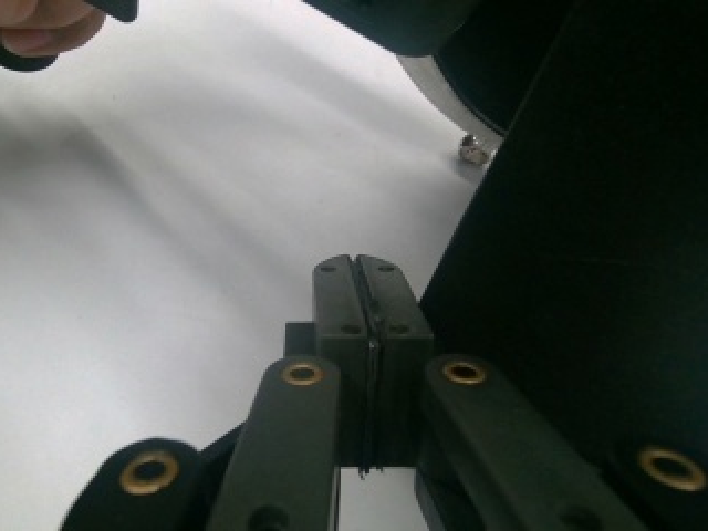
<question>Depth of pixel (151, 273) from the viewer?
A: 55.2 cm
B: 28.7 cm
C: 14.9 cm
D: 106.2 cm</question>
<answer>C</answer>
<question>Depth of pixel (532, 120) from the viewer?
A: 8.1 cm
B: 18.5 cm
C: 12.2 cm
D: 28.0 cm</question>
<answer>A</answer>
<question>Depth of pixel (118, 330) from the viewer?
A: 33.5 cm
B: 13.7 cm
C: 21.4 cm</question>
<answer>B</answer>
<question>Depth of pixel (465, 346) from the viewer?
A: 4.2 cm
B: 8.9 cm</question>
<answer>B</answer>
<question>Depth of pixel (200, 268) from the viewer?
A: 15.1 cm
B: 27.4 cm</question>
<answer>A</answer>
<question>Depth of pixel (78, 397) from the viewer?
A: 19.1 cm
B: 5.4 cm
C: 12.6 cm
D: 8.2 cm</question>
<answer>C</answer>
